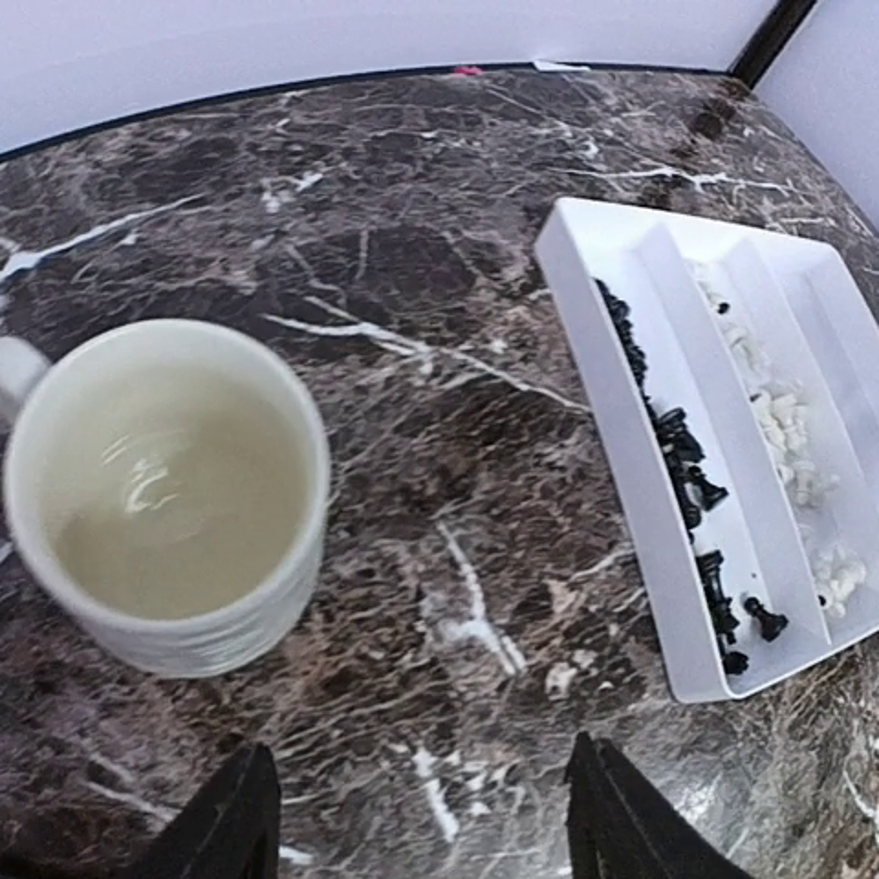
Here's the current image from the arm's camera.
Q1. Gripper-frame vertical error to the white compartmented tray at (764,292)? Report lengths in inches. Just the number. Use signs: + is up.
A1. +1.3

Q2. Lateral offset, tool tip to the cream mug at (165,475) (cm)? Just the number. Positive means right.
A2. -9.4

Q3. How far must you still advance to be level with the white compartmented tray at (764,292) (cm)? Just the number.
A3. 29.5

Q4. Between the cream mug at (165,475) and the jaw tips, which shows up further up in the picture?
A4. the cream mug at (165,475)

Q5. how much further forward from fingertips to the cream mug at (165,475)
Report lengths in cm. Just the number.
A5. 13.6

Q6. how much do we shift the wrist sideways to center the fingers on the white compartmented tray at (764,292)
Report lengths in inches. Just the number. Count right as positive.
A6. +8.7

